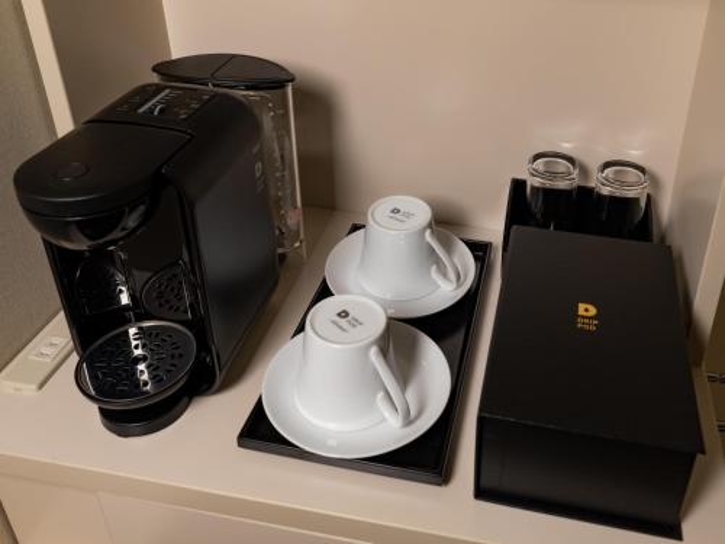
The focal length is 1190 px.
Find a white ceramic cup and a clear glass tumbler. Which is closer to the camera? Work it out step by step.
White ceramic cup: pixel (350, 367), depth ≈ 87.8 cm
Clear glass tumbler: pixel (553, 189), depth ≈ 107.1 cm
Depths: 87.8 < 107.1
Answer: white ceramic cup
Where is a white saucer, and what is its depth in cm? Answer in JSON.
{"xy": [374, 437], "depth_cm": 90.0}
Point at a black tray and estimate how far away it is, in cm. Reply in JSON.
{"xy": [437, 435], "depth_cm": 91.6}
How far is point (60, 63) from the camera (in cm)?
96.9
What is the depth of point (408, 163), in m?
1.16
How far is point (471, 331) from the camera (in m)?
1.02
